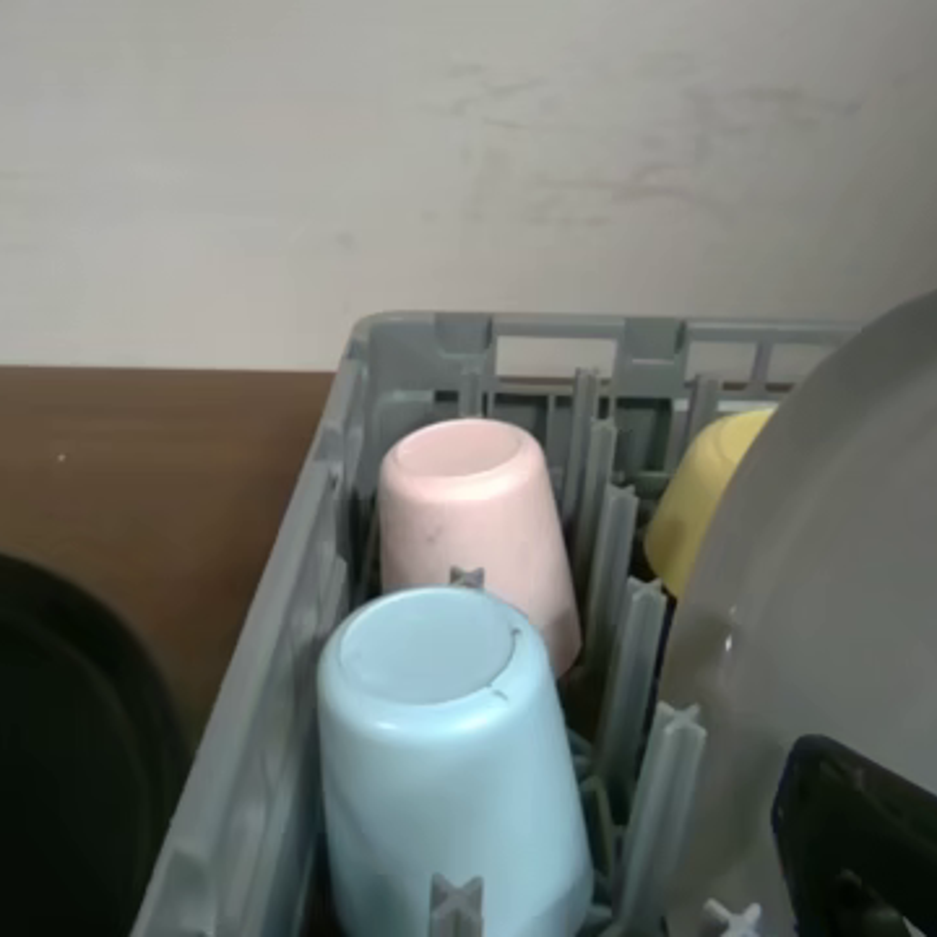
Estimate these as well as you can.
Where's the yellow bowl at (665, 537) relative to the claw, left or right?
Right

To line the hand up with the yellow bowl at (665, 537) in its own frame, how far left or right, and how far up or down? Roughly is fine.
Right by 12 centimetres, then down by 9 centimetres

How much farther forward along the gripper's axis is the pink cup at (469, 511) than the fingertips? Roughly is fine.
17 centimetres

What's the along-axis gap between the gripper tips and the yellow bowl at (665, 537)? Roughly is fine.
22 centimetres

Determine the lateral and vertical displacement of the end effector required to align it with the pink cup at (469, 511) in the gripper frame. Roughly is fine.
Right by 4 centimetres, then down by 6 centimetres

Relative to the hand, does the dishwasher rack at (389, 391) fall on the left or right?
Right

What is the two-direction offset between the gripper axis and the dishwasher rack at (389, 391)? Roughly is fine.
Right by 2 centimetres, then down by 8 centimetres

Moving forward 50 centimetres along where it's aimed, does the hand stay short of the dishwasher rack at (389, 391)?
Nope

